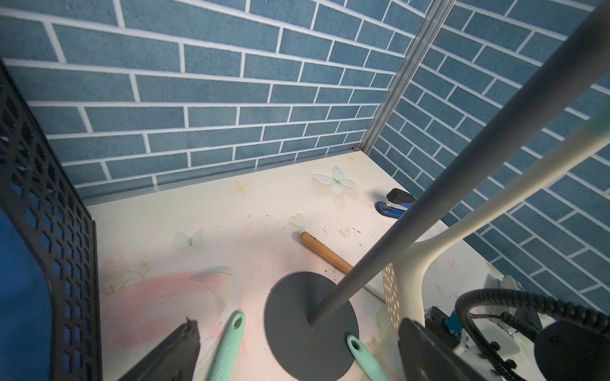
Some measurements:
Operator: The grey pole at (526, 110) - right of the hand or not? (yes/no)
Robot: Yes.
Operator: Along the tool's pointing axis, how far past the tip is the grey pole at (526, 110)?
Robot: 4 cm.
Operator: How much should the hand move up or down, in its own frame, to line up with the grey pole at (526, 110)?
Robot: 8 cm up.
